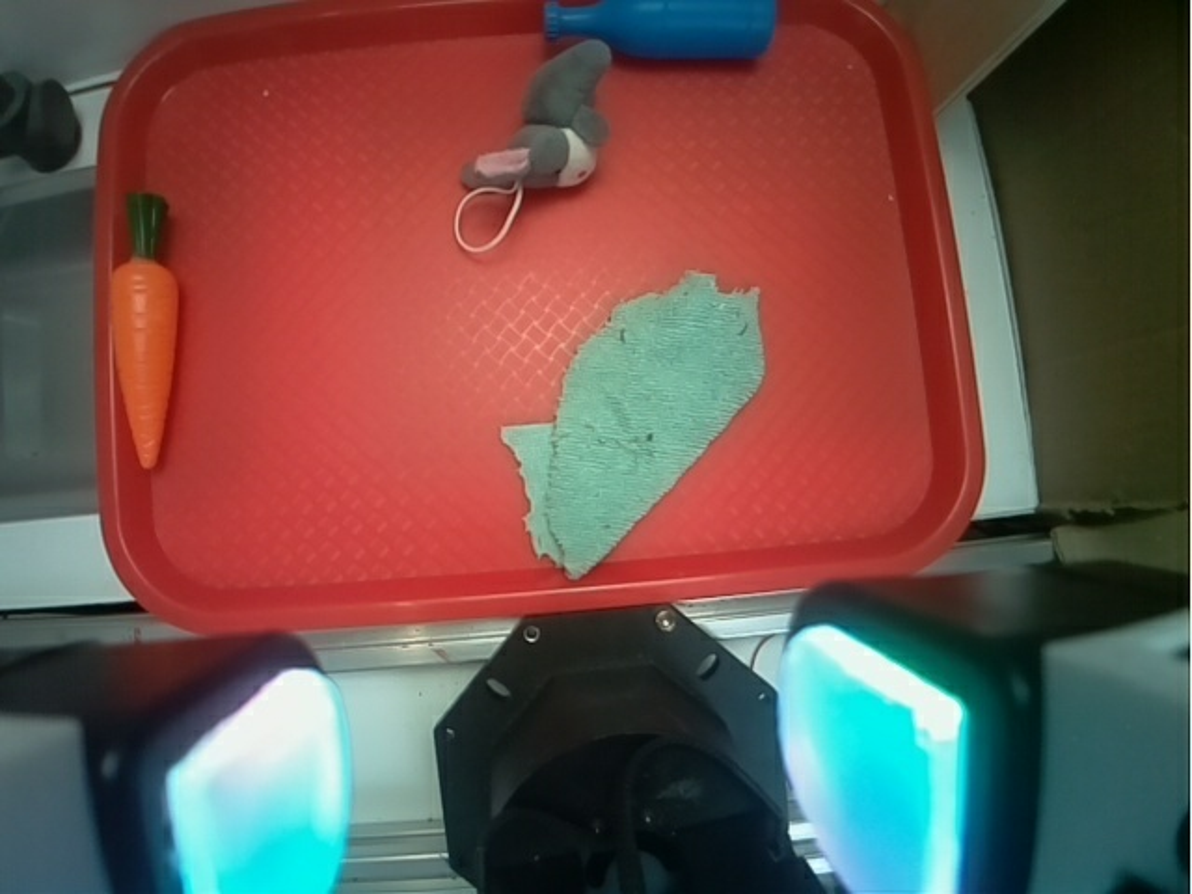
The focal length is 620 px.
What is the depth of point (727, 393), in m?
0.28
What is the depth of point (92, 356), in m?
0.30
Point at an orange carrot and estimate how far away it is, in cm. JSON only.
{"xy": [144, 336], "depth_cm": 27.6}
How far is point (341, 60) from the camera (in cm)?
30.3
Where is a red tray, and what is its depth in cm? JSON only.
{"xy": [373, 541], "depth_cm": 28.6}
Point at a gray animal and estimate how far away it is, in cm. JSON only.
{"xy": [552, 131], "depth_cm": 26.4}
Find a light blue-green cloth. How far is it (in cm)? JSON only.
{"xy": [641, 419], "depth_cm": 28.2}
